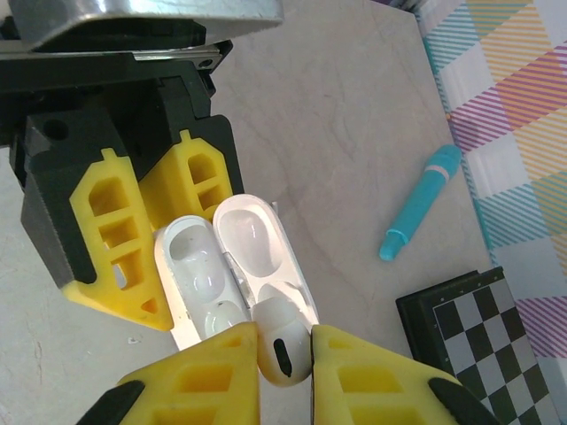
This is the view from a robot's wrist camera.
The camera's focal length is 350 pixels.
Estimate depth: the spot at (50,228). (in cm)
From where the picture was taken, the spot at (50,228) is about 9cm away.
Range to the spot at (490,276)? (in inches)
The spot at (490,276) has a depth from the camera of 19in.
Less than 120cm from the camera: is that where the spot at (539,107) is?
Yes
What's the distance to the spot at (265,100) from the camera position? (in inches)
Looking through the camera, the spot at (265,100) is about 18in away.
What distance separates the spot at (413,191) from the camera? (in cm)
The spot at (413,191) is at a depth of 51cm.
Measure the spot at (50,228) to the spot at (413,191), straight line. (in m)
As the crow flies, the spot at (50,228) to the spot at (413,191) is 0.49m.
